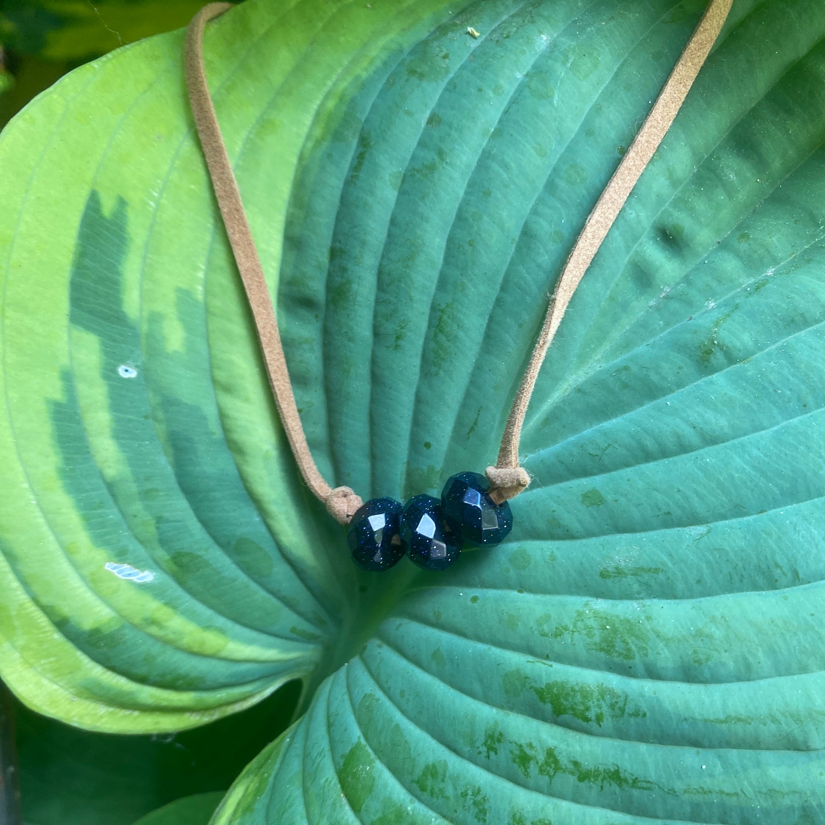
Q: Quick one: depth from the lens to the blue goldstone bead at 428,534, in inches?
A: About 5.5 in.
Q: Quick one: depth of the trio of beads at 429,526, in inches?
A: About 5.5 in.
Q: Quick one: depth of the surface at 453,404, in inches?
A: About 5.9 in.
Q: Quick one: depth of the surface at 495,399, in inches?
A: About 5.8 in.
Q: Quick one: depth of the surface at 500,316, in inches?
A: About 5.8 in.
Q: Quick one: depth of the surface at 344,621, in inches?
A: About 6.5 in.
